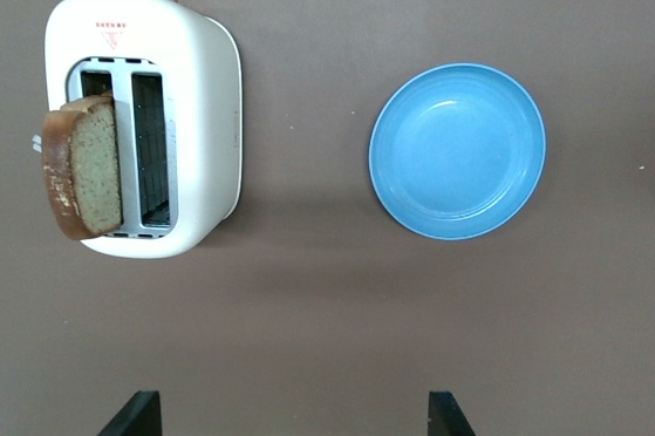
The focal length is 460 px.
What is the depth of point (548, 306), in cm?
58.5
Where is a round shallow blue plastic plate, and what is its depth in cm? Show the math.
Pixel: (457, 141)
Edges: (393, 216), (522, 86)
Apparent size = sqrt((522 - 393)^2 + (216 - 86)^2) = 183 px
Actual size: about 19.8 cm
Distance from the camera = focal length * actual size / apparent size = 460 * 19.8 / 183 = 49.8 cm
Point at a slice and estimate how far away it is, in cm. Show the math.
Pixel: (80, 142)
Edges: (75, 101), (87, 238)
Apparent size = sqrt((87 - 75)^2 + (238 - 101)^2) = 138 px
Actual size: about 10.3 cm
Distance from the camera = focal length * actual size / apparent size = 460 * 10.3 / 138 = 34.3 cm
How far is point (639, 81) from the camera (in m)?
0.51
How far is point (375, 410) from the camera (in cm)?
63.5
